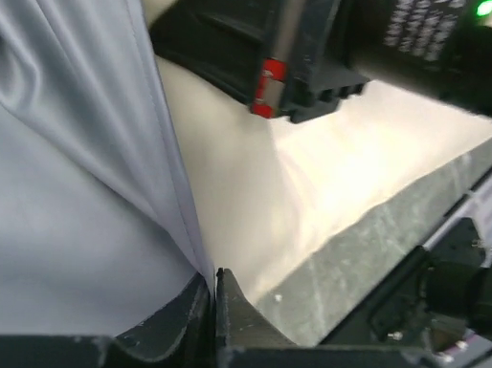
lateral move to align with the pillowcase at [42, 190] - 94 millimetres to the left
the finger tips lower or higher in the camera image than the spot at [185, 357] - higher
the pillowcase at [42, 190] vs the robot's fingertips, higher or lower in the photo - higher
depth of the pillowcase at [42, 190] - 196 millimetres
